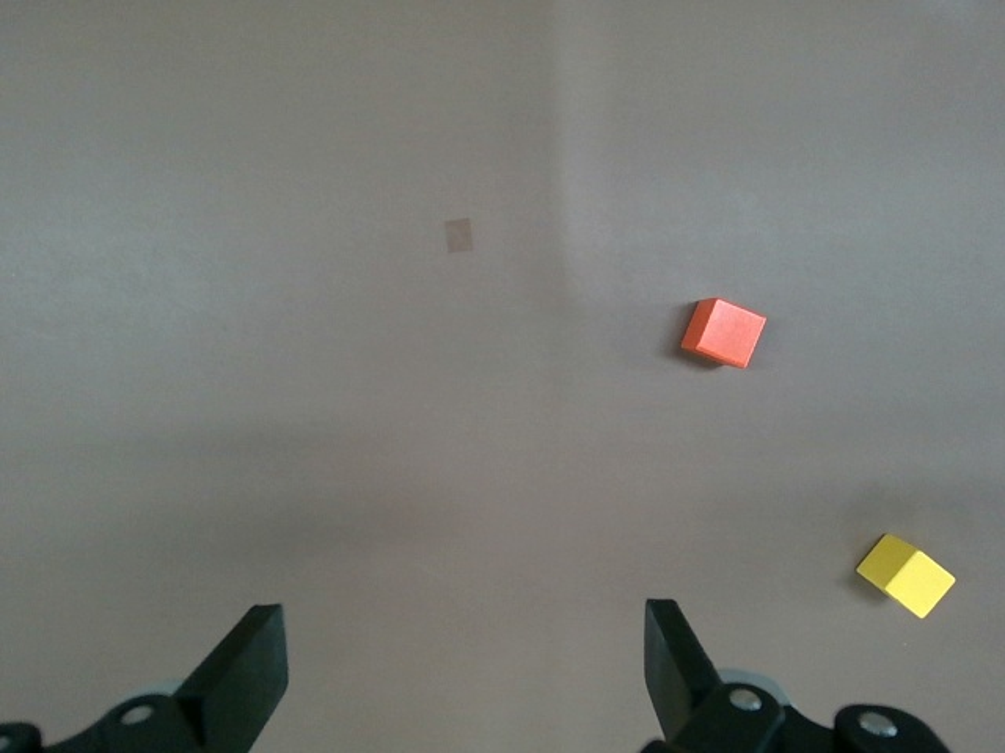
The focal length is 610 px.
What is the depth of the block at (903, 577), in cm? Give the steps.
True size: about 4.8 cm
Opposite edges: (891, 595), (921, 553)
Apparent size = sqrt((921 - 891)^2 + (595 - 553)^2) = 52 px
Distance = focal length * true size / apparent size = 610 * 4.8 / 52 = 56.3 cm
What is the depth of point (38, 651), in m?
0.591
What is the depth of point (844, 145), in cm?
56.5
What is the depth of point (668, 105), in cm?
55.6
